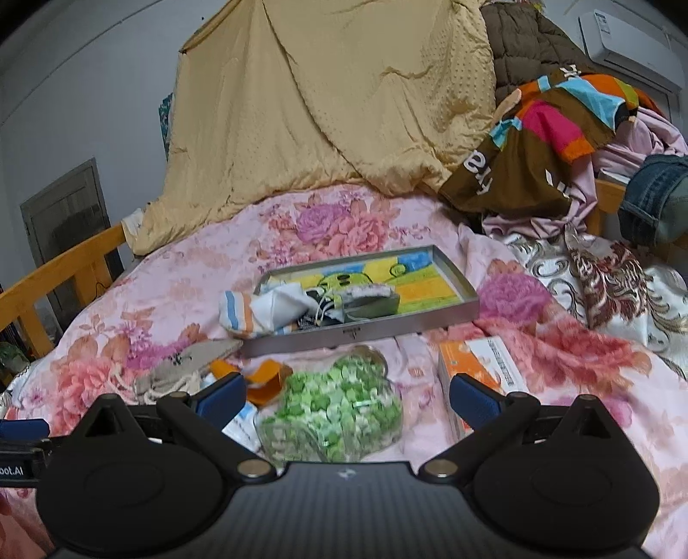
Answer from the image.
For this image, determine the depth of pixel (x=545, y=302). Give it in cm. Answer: 36.3 centimetres.
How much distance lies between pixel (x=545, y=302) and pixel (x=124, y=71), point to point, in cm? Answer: 185.1 centimetres.
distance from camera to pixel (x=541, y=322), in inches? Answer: 14.2 inches.
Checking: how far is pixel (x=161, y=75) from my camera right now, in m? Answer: 1.003 metres.
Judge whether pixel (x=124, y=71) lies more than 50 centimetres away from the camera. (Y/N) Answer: Y.
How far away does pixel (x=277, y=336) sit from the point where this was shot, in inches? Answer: 16.8 inches.
